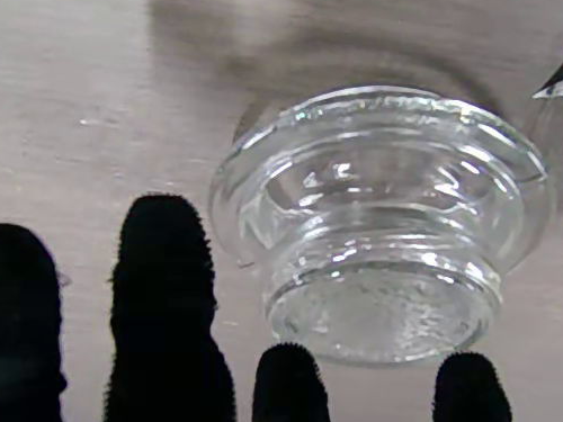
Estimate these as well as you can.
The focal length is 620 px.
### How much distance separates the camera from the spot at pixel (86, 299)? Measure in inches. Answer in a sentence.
The spot at pixel (86, 299) is at a depth of 10.0 in.

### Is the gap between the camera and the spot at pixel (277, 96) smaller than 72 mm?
no

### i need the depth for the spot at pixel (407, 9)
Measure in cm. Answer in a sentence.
In this image, the depth of the spot at pixel (407, 9) is roughly 14.1 cm.

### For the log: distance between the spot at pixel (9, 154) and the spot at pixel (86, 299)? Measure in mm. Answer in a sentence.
Between the spot at pixel (9, 154) and the spot at pixel (86, 299), the distance is 87 mm.

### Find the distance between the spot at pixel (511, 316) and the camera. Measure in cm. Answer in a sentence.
The range from the camera to the spot at pixel (511, 316) is 24.7 cm.

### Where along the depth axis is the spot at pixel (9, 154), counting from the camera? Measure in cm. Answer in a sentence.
The z-distance from the camera to the spot at pixel (9, 154) is 18.5 cm.

